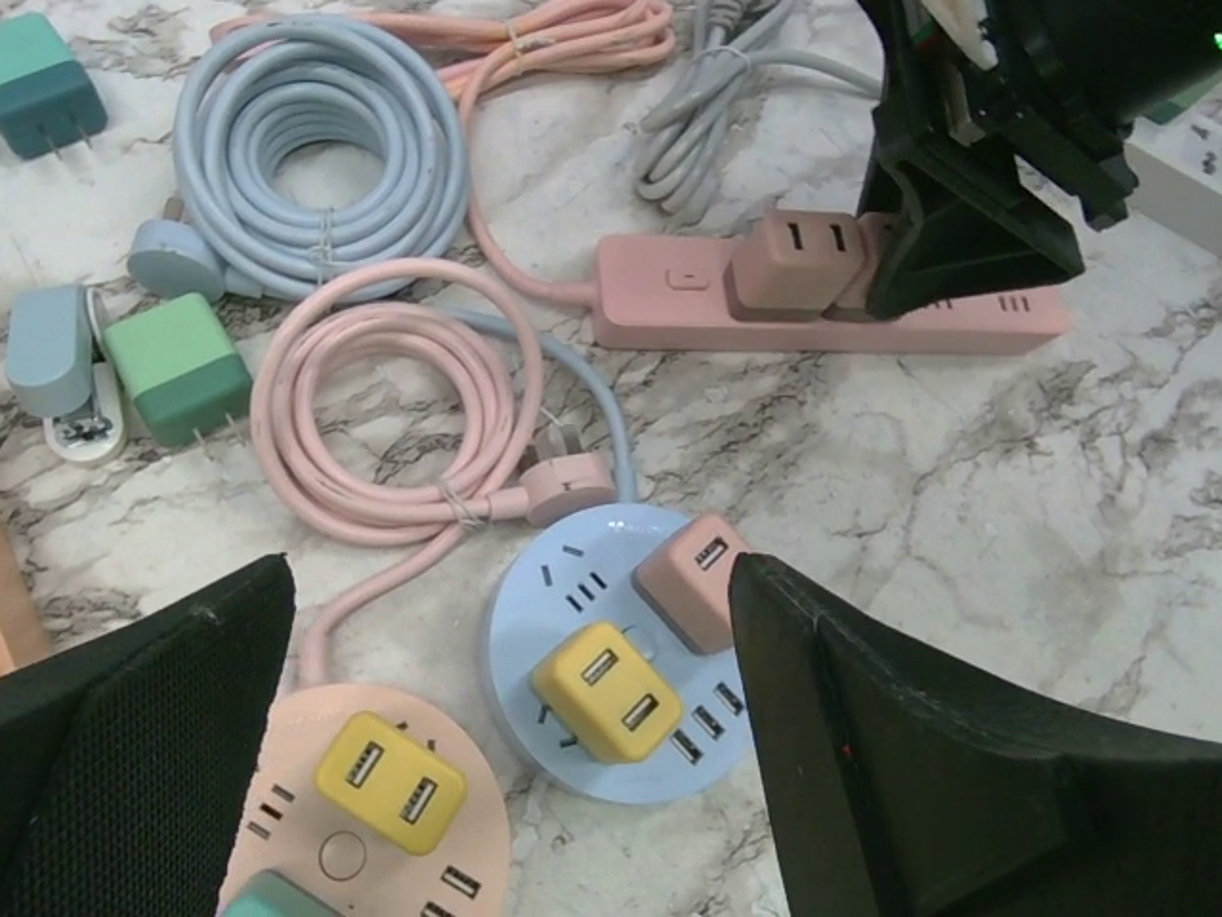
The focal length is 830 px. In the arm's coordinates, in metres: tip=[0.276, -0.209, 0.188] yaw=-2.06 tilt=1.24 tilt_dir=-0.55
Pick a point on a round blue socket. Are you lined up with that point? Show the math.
Round blue socket: pixel (569, 577)
Going straight down, the gripper lands at: (441, 677)
Offset right in the picture ≈ 0.043 m
Offset up in the picture ≈ 0.033 m
Picture right, in the arm's axes = (cos(yaw), sin(yaw)) = (cos(-2.06), sin(-2.06)) = (-0.470, -0.883)
Picture up, in the arm's axes = (-sin(yaw), cos(yaw)) = (0.883, -0.470)
Move = offset right × picture right + offset up × picture up = 0.043 × (-0.470, -0.883) + 0.033 × (0.883, -0.470) = (0.009, -0.053) m
Goal = tip + move = (0.276, -0.209) + (0.009, -0.053) = (0.285, -0.262) m
Length of the move = √(0.009² + (-0.053)²) = 0.054 m
Lined up (within 0.02 m)? 0.054 ≥ 0.02, so no
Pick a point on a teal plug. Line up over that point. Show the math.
Teal plug: pixel (29, 81)
Going straight down, the gripper lands at: (441, 677)
Offset right in the picture ≈ -0.177 m
Offset up in the picture ≈ 0.224 m
Picture right, in the arm's axes = (cos(yaw), sin(yaw)) = (cos(-2.06), sin(-2.06)) = (-0.470, -0.883)
Picture up, in the arm's axes = (-sin(yaw), cos(yaw)) = (0.883, -0.470)
Move = offset right × picture right + offset up × picture up = -0.177 × (-0.470, -0.883) + 0.224 × (0.883, -0.470) = (0.281, 0.051) m
Goal = tip + move = (0.276, -0.209) + (0.281, 0.051) = (0.557, -0.158) m
Length of the move = √(0.281² + 0.051²) = 0.286 m
Lined up before the move (within 0.02 m)? 0.286 ≥ 0.02, so no
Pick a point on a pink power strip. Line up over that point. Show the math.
Pink power strip: pixel (665, 306)
Going straight down, the gripper lands at: (441, 677)
Offset right in the picture ≈ 0.085 m
Offset up in the picture ≈ 0.149 m
Picture right, in the arm's axes = (cos(yaw), sin(yaw)) = (cos(-2.06), sin(-2.06)) = (-0.470, -0.883)
Picture up, in the arm's axes = (-sin(yaw), cos(yaw)) = (0.883, -0.470)
Move = offset right × picture right + offset up × picture up = 0.085 × (-0.470, -0.883) + 0.149 × (0.883, -0.470) = (0.092, -0.145) m
Goal = tip + move = (0.276, -0.209) + (0.092, -0.145) = (0.368, -0.354) m
Length of the move = √(0.092² + (-0.145)²) = 0.172 m
Lined up before the move (within 0.02 m)? 0.172 ≥ 0.02, so no
